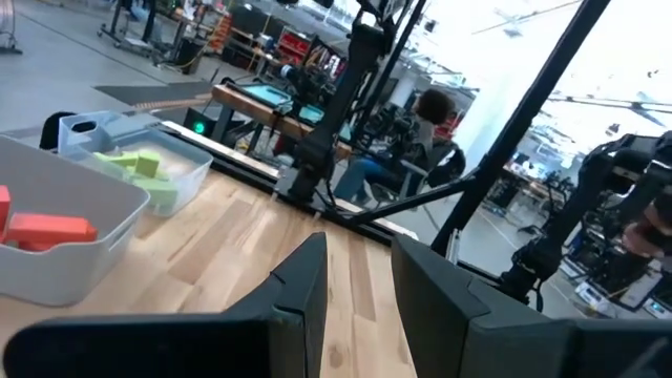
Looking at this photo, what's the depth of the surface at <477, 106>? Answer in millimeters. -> About 4330 mm from the camera.
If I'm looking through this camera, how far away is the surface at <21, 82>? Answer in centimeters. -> The depth is 251.0 cm.
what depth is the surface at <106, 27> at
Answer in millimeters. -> Somewhere near 4646 mm.
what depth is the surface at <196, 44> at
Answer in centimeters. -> About 465.4 cm.
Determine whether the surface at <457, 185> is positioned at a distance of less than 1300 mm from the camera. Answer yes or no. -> yes
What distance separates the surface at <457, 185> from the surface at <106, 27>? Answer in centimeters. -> Looks like 567.1 cm.
